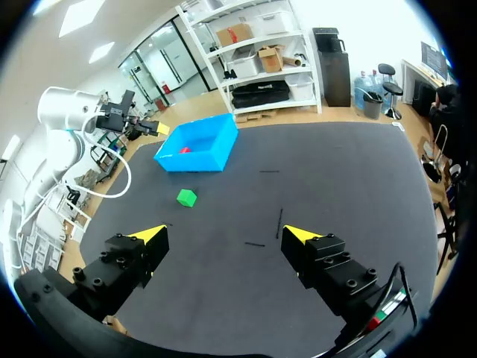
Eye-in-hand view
- the green cube real width: 4 cm
- lens-to-green cube distance: 35 cm
